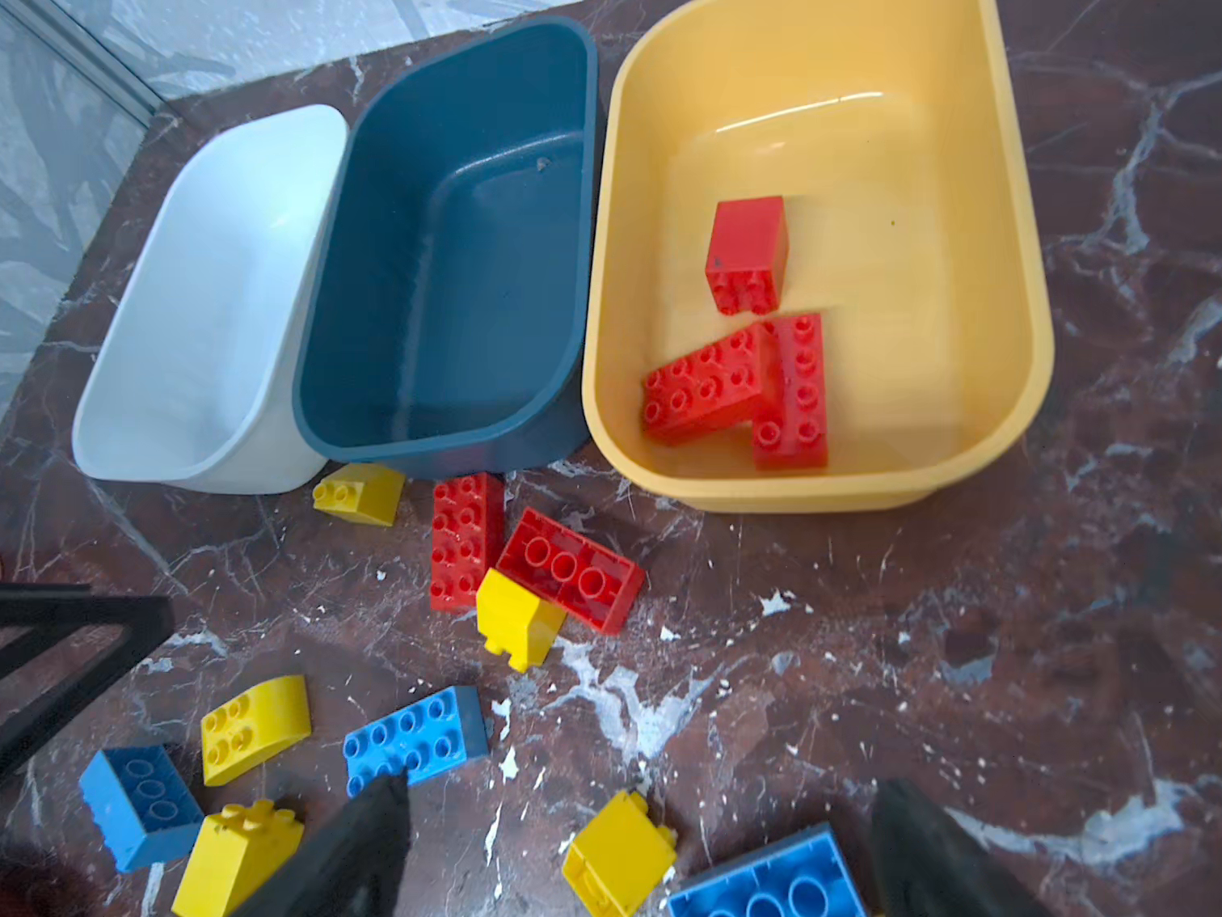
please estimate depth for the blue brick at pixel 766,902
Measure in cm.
19.5 cm
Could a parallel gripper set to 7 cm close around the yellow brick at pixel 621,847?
Yes
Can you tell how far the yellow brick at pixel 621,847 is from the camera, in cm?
21.0 cm
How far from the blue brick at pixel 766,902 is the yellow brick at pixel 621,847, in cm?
5.5 cm
